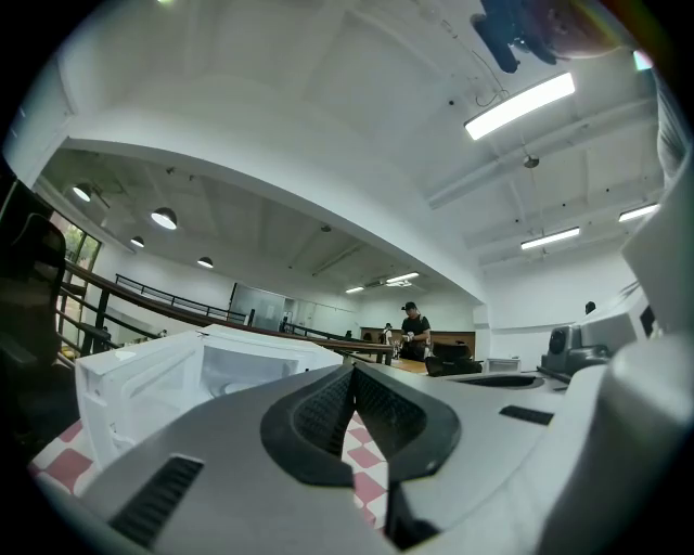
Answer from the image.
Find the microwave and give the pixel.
<206, 368>
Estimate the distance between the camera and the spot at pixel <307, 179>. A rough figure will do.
The depth is 1.4 meters.
